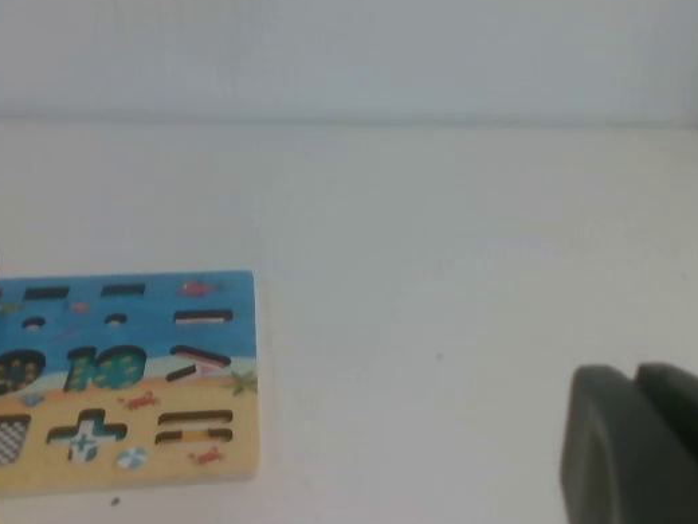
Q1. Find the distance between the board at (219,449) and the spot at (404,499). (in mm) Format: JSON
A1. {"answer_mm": 90}

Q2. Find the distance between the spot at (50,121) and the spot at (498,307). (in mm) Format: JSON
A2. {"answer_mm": 531}

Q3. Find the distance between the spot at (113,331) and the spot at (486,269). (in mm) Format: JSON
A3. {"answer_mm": 245}

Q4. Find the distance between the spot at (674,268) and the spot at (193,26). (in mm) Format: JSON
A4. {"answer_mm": 471}

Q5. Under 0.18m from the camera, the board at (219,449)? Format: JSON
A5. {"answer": false}

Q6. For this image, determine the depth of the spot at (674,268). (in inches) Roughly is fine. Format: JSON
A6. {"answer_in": 22}

